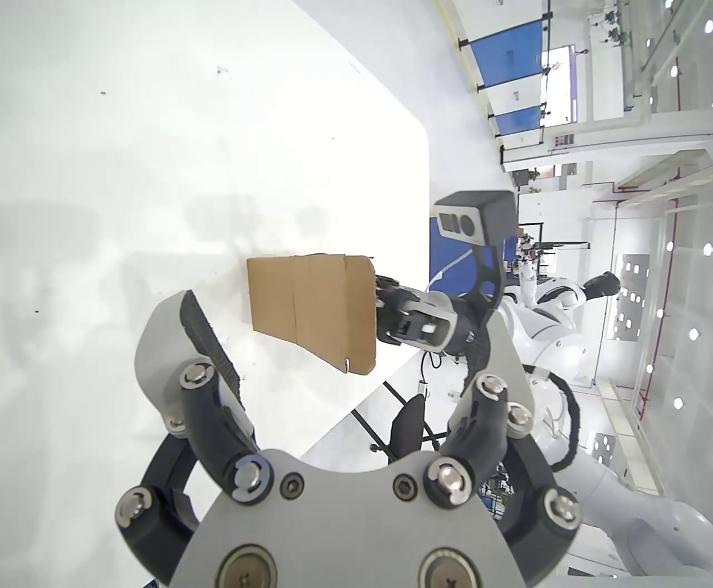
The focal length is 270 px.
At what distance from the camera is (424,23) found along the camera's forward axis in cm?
234.7

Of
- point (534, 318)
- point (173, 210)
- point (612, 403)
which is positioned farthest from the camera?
point (612, 403)

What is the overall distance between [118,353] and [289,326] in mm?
131

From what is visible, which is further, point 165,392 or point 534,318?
point 534,318

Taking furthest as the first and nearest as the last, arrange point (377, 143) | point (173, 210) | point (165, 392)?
point (377, 143) → point (173, 210) → point (165, 392)

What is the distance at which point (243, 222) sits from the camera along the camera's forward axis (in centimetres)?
27.4

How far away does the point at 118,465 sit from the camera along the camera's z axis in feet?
0.644

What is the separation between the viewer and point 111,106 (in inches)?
6.88

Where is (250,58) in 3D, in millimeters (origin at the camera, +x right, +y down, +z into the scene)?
(-101, -254, 264)

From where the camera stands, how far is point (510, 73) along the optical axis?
143.97 inches

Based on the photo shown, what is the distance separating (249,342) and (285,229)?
0.140 m

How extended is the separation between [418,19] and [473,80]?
222.9 cm

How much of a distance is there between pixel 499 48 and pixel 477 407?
5.076 m

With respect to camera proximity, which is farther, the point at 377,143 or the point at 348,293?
the point at 377,143

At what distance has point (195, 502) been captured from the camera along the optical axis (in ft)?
0.805

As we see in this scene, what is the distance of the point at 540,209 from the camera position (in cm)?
570.3

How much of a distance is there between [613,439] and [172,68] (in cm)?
739.6

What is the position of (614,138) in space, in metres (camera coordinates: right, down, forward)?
(4.704, -2.878, 4.250)

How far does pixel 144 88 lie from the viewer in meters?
0.190

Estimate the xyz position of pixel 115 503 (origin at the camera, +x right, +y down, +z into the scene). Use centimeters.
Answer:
(-18.6, 16.1, 19.4)

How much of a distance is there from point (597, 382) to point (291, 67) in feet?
25.068

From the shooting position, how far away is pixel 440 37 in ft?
8.821

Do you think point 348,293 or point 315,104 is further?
point 315,104
